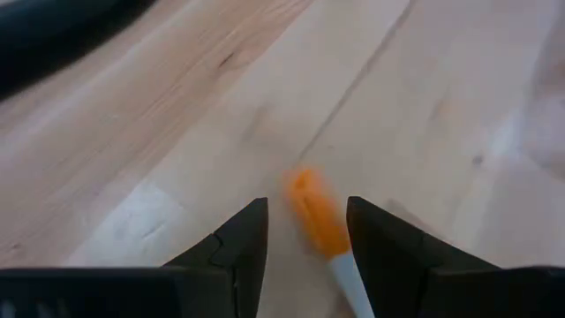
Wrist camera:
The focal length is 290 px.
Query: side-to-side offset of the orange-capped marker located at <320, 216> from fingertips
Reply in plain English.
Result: In the left-right direction, the orange-capped marker located at <320, 216> is displaced from the claw by 0.5 cm to the right.
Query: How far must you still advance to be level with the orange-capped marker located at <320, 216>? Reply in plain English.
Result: Projected onto the approach axis, the distance from the fingertips to the orange-capped marker located at <320, 216> comes to 0.8 cm.
